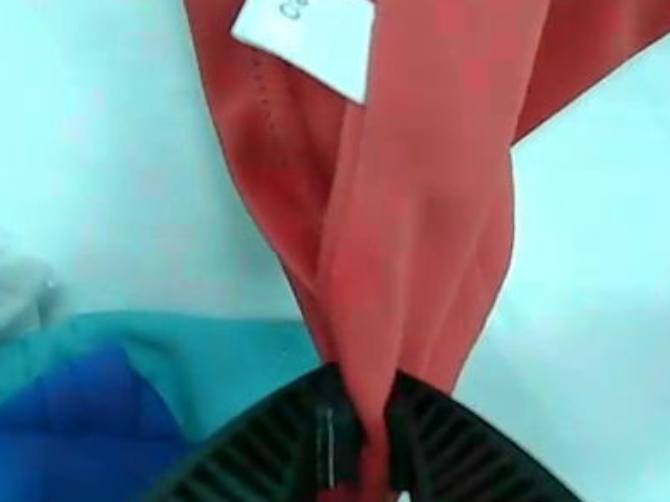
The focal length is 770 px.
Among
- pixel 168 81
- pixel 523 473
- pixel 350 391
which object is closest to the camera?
pixel 523 473

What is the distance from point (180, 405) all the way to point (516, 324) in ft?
0.280

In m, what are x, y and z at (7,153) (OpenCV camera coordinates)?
(-0.074, -0.022, 0.185)

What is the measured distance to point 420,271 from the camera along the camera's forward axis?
14.2 cm

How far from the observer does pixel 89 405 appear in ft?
0.571

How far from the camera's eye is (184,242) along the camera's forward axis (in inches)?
7.45

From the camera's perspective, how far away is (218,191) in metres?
0.184

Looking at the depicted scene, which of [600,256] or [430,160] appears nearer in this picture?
[430,160]

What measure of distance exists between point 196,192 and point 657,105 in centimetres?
10.6

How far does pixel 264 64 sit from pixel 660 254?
10.2cm

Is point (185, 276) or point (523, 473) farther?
point (185, 276)

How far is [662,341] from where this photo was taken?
0.617 feet

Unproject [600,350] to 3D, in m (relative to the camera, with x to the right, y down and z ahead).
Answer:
(0.067, 0.025, 0.190)

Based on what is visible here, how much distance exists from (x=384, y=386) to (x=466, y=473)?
0.030 meters

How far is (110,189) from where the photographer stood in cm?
18.6

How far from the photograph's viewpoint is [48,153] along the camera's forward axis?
184 mm

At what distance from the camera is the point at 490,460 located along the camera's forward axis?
10.4cm

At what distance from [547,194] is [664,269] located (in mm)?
35

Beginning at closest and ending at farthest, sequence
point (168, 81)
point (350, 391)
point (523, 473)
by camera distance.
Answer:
point (523, 473)
point (350, 391)
point (168, 81)

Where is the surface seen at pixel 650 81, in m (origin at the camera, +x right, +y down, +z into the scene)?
(0.069, -0.037, 0.165)

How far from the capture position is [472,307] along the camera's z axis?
16.1cm
